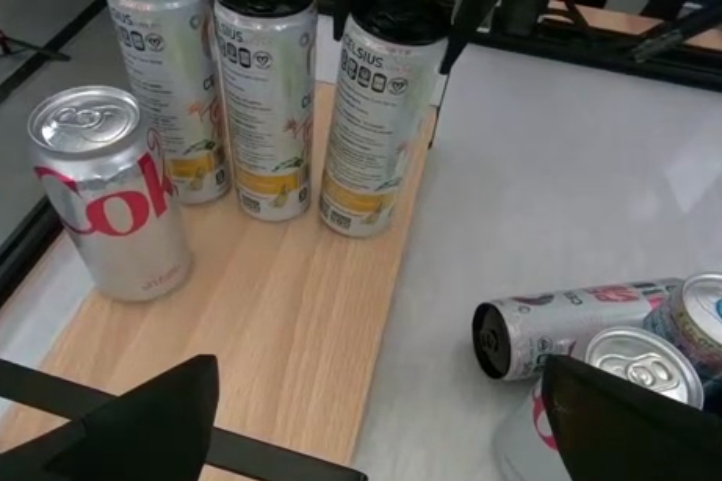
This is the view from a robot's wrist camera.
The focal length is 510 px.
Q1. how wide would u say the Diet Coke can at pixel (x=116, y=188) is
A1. 6 cm.

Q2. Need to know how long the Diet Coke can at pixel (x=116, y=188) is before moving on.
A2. 13 cm.

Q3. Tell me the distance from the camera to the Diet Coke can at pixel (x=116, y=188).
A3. 26 cm.

